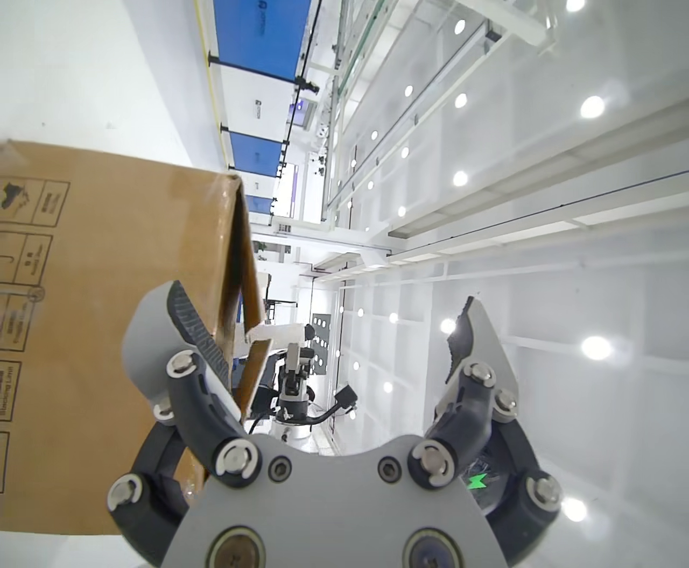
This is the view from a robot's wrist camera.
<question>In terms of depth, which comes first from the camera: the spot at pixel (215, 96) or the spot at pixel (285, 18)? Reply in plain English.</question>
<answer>It's the spot at pixel (285, 18).</answer>
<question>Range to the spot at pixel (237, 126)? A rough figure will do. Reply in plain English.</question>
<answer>3.7m from the camera.</answer>
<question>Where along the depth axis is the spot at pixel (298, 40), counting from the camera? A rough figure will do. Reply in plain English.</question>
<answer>Maybe 2.5m.</answer>
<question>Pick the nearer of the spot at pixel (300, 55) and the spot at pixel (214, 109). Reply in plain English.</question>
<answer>The spot at pixel (300, 55).</answer>
